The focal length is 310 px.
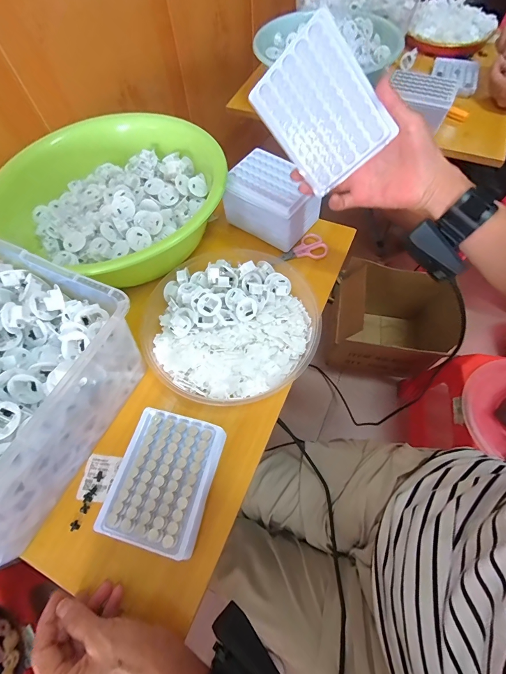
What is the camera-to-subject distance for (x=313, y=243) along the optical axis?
20.00 inches

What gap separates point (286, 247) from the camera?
493mm

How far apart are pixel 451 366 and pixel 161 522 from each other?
63.2cm

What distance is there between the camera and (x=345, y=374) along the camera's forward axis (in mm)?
948

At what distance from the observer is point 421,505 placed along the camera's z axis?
0.351 metres

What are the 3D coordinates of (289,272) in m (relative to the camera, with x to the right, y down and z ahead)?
(0.053, -0.094, 0.452)

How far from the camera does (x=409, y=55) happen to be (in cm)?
73.6

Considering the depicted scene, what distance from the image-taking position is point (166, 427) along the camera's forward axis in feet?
1.176

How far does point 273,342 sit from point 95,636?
328mm

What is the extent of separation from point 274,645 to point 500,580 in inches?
12.48

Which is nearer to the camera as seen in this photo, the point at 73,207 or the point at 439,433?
the point at 73,207

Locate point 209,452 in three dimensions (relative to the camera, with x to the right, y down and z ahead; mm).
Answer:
(-48, 129, 346)

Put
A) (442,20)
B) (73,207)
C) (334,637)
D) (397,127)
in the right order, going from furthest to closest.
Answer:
1. (442,20)
2. (73,207)
3. (334,637)
4. (397,127)

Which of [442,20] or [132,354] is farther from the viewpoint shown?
[442,20]

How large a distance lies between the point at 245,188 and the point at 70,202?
291 millimetres

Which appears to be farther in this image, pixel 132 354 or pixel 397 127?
pixel 132 354

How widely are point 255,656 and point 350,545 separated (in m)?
0.187

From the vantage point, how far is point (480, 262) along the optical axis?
334 mm

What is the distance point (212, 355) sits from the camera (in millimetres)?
401

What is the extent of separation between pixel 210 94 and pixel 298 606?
142.7 centimetres

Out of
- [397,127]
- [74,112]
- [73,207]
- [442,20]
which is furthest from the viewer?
[442,20]

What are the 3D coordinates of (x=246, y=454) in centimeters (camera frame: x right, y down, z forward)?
(-0.9, 14.8, 39.2)

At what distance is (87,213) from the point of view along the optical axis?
1.630 ft
